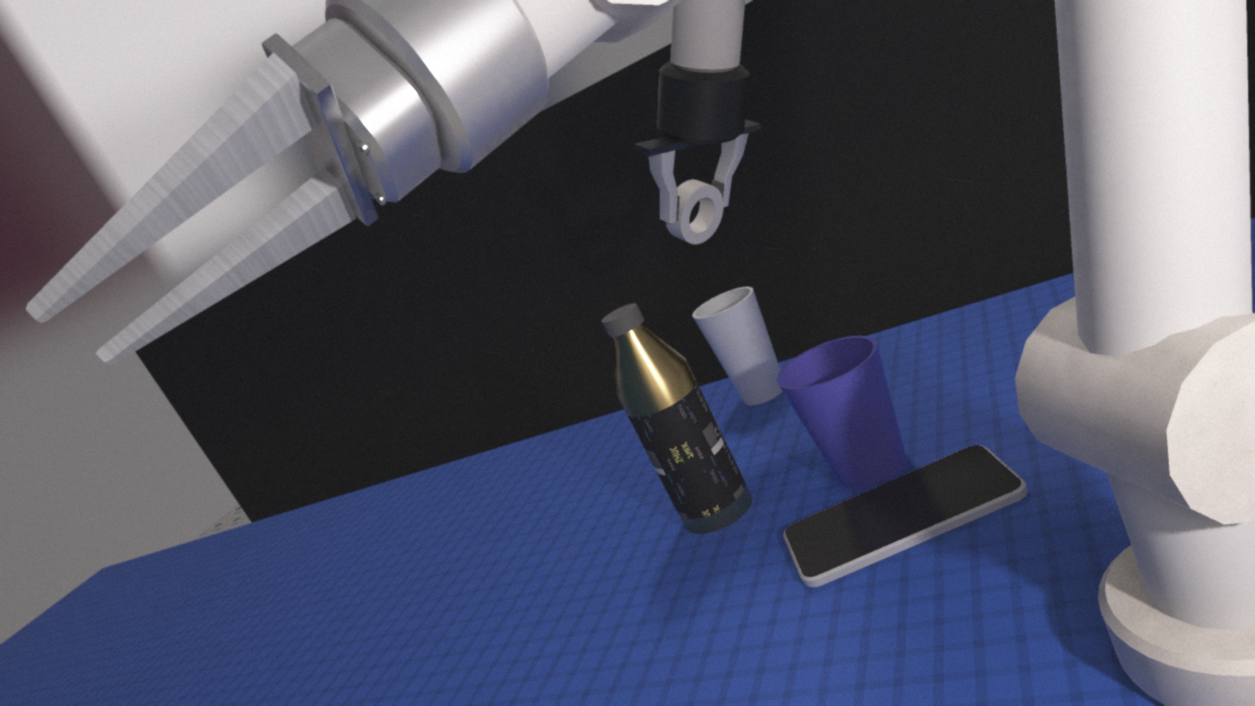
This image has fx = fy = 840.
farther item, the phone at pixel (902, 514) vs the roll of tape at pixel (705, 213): roll of tape
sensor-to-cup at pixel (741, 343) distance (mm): 828
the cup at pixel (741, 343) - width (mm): 54
